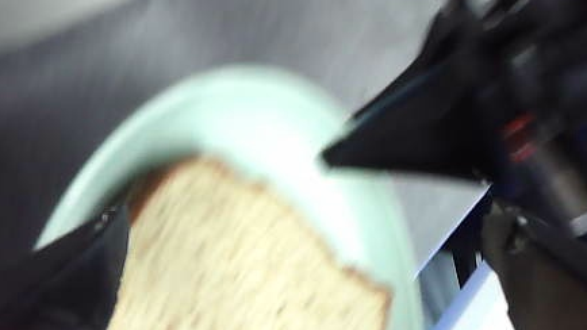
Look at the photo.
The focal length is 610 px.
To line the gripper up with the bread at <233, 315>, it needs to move 2.9cm to the left.
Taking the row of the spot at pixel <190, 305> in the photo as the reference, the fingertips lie above it.
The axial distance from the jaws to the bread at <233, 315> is 7.8cm.
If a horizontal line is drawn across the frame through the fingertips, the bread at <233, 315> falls below it.
